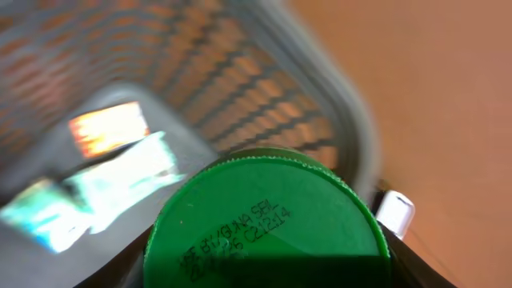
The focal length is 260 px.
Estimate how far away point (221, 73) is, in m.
0.300
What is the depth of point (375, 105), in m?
0.542
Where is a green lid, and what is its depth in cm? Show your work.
Location: (266, 223)
Edges: (157, 218), (372, 217)
Size in pixels = √((372 - 157)² + (218 - 217)²) = 215 px
True size ≈ 5.4 cm
Distance = focal length × true size / size in pixels = 260 × 5.4 / 215 = 6.5 cm
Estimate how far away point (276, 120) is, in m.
0.319
